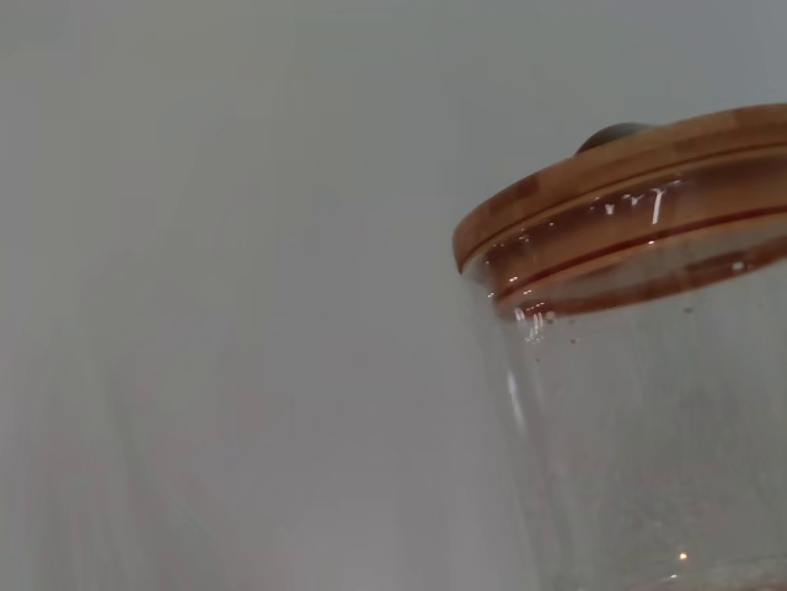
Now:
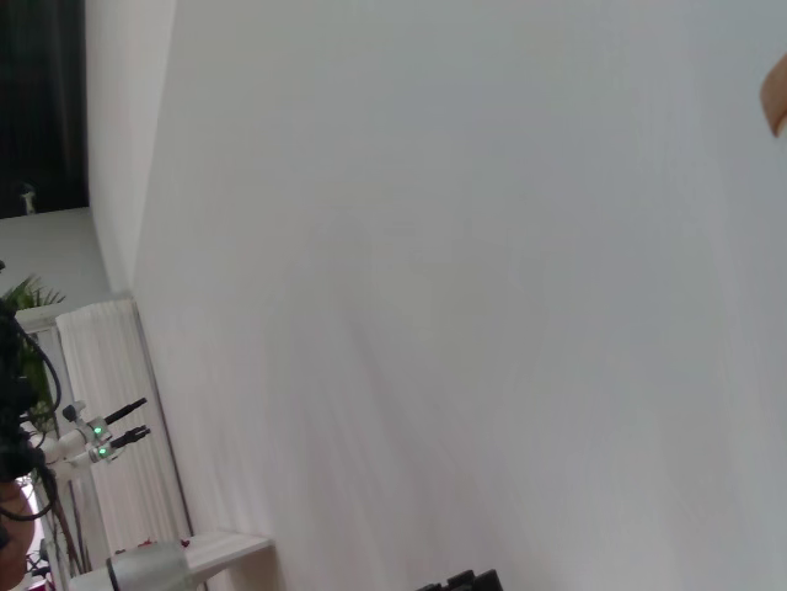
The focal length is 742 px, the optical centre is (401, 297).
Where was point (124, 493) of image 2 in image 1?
out of view
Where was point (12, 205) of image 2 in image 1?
out of view
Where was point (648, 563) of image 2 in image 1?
out of view
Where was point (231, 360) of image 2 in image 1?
out of view
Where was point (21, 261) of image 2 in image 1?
out of view
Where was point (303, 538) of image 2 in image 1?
out of view
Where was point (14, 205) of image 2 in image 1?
out of view
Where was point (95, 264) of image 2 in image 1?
out of view
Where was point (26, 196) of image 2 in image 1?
out of view
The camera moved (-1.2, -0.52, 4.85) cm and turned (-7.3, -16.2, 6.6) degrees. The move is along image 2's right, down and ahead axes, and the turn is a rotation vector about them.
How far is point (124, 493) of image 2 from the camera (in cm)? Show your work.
Same point in image 1: out of view, so can't triangulate
Estimated depth ≈ 383.3 cm
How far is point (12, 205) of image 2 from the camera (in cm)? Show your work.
Same point in image 1: out of view, so can't triangulate
Estimated depth ≈ 500.7 cm
